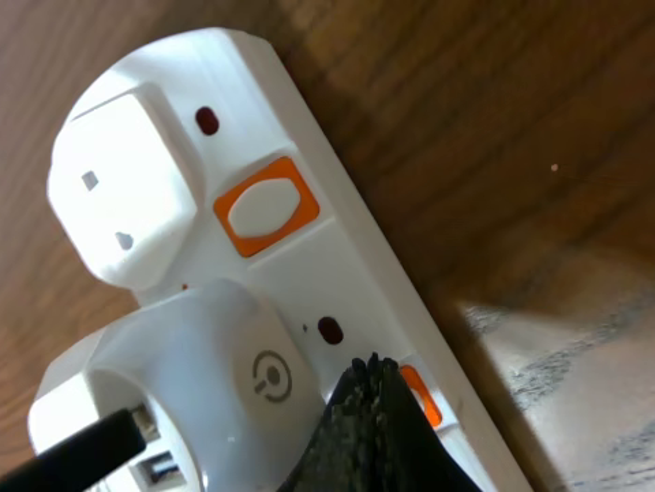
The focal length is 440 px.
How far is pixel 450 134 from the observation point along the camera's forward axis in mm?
99

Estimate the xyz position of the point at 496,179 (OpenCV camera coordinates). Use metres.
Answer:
(0.038, -0.015, 0.097)

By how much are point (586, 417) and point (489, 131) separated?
0.232 feet

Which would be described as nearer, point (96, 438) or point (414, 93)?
point (96, 438)

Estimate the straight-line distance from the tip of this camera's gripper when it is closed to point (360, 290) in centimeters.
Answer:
2.5

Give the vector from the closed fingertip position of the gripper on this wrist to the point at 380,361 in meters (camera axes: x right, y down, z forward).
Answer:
(0.007, -0.009, 0.003)

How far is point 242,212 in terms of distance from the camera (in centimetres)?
10.2

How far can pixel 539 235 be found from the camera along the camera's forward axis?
96mm

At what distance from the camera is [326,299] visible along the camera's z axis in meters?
0.100

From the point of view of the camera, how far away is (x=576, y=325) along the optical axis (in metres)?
0.097

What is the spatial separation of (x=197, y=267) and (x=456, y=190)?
0.213ft

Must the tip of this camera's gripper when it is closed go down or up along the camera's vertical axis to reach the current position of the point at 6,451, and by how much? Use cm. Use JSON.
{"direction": "down", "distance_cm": 7.7}

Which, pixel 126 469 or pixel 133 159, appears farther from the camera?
pixel 133 159

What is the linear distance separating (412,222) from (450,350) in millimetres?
34

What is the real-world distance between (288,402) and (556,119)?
3.05 inches

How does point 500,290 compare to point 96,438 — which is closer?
point 96,438

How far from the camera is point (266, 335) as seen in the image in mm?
85

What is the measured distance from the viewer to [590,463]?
0.338ft

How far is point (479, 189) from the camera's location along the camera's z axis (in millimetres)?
99

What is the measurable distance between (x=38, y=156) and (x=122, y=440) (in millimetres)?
139

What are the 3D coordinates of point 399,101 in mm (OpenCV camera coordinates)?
(17, -34, 103)

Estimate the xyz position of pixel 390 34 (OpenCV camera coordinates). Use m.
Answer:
(0.015, -0.048, 0.100)

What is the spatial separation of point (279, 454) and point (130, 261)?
67 millimetres

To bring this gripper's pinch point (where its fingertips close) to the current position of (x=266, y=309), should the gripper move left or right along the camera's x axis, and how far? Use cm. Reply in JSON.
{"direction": "left", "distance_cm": 1.7}

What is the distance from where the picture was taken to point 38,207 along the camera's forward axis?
0.586 feet
